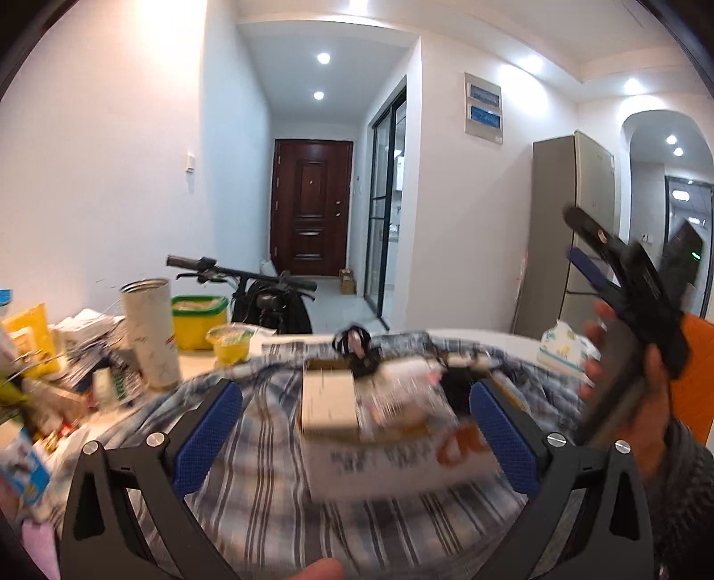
Query: Depth order question: does the marbled tumbler near (149, 333) come after the plaid cloth near (267, 491) going away from the camera?
(A) No (B) Yes
Result: (B)
Query: the bicycle near (263, 295) vs the white carton near (330, 404), which is further away
(A) the white carton (B) the bicycle
Result: (B)
Query: How far from the camera would you say pixel (180, 244) is?
(A) 108.9 centimeters (B) 51.2 centimeters
Result: (A)
Query: Which one is more distant from the lens: the cardboard box near (402, 464) or the small jelly cup near (231, 341)?
(A) the small jelly cup (B) the cardboard box
Result: (A)
Query: Camera-to-pixel (358, 304) range?
(A) 1498.9 centimeters (B) 322.3 centimeters (C) 538.0 centimeters (D) 898.0 centimeters
Result: (B)
Query: Find the depth of the tissue pack near (565, 346).
(A) 69.0 centimeters (B) 30.2 centimeters (C) 104.4 centimeters (D) 45.7 centimeters
Result: (D)
Query: For this image, determine the depth of pixel (504, 415).
(A) 2.8 centimeters (B) 4.7 centimeters (C) 7.9 centimeters
Result: (C)
Query: Where along the depth axis is pixel (268, 355), counting from the camera?
(A) 30.3 centimeters (B) 49.0 centimeters
Result: (B)
